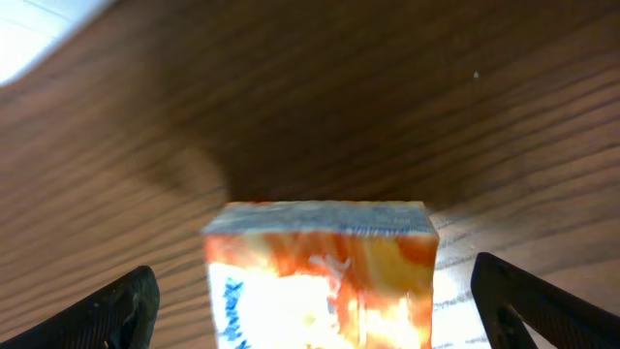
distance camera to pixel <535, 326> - 65mm
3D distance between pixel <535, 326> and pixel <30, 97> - 179mm
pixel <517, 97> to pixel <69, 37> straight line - 160mm
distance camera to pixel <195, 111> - 116mm
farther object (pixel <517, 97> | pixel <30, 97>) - pixel <30, 97>
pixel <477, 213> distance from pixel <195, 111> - 109mm
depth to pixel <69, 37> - 115mm
